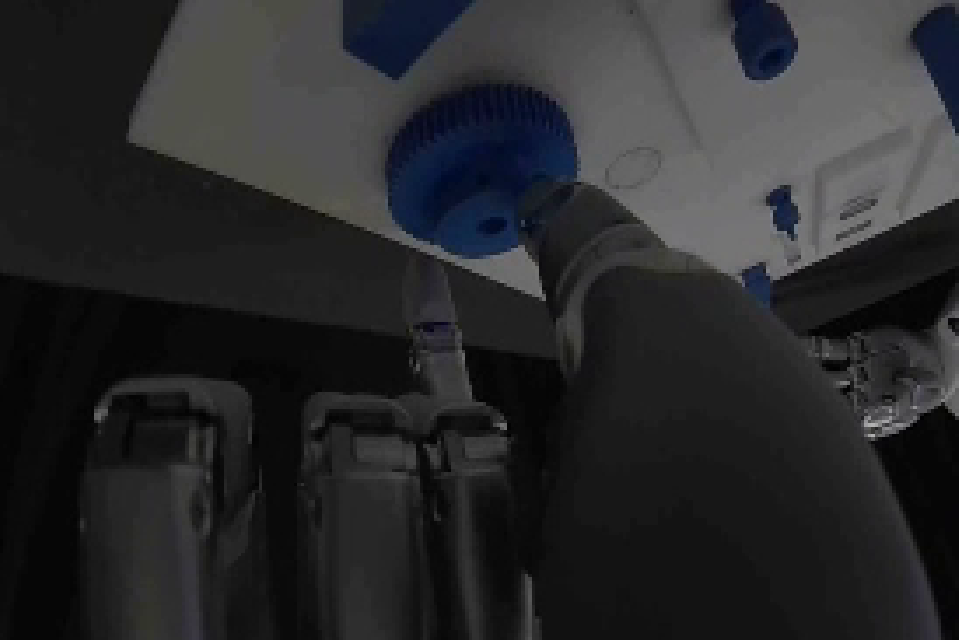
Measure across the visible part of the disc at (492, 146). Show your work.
Physical size ~ 5.1 cm
Edges: (417, 235), (539, 92)
Size in the image = sqrt((539 - 417)**2 + (235 - 92)**2) = 188 px
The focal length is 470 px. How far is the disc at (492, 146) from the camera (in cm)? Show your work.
Depth = focal length * physical size / size in the image = 470 * 5.1 / 188 = 12.8 cm
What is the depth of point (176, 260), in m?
0.148
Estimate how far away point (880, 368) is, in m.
0.368
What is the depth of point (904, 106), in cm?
16.0
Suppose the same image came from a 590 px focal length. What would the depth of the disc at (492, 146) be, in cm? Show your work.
Depth = focal length * physical size / size in the image = 590 * 5.1 / 188 = 16.0 cm
